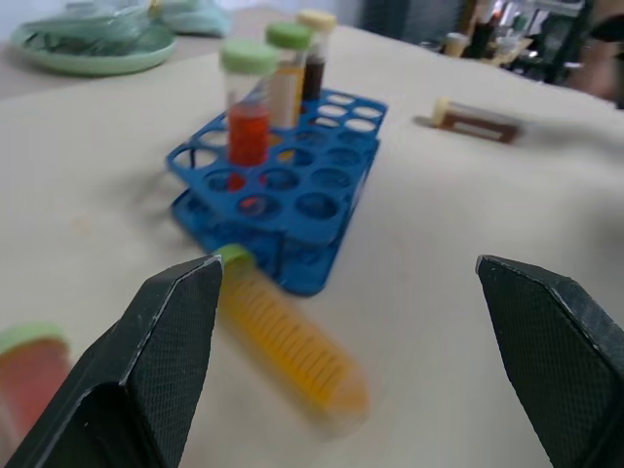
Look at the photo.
depth reading for the spot at pixel (x=239, y=366) ... 19.3 cm
the spot at pixel (x=244, y=85) camera depth ... 23.0 cm
closest to lens, the spot at pixel (x=305, y=373) or the spot at pixel (x=190, y=389) ... the spot at pixel (x=190, y=389)
